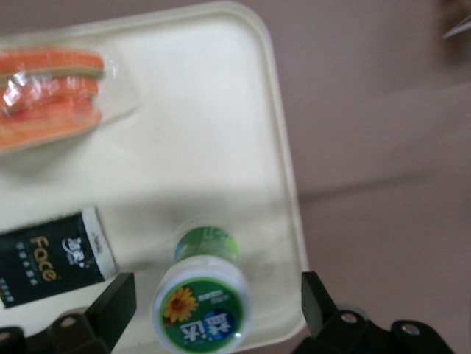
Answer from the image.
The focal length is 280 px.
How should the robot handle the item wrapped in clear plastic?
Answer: Grip it gently to avoid crushing it.
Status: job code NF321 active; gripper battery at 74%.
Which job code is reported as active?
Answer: NF321
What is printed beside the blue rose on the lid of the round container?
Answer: It is a yellow flower, not a blue rose.
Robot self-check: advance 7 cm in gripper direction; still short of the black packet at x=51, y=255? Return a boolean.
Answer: false
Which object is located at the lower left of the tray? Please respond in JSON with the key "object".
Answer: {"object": "dark packet with a white end"}
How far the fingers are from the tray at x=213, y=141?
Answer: The fingertips are 10.7 cm from the tray at x=213, y=141.
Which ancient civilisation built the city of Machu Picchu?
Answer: Machu Picchu was built by the Inca civilisation.
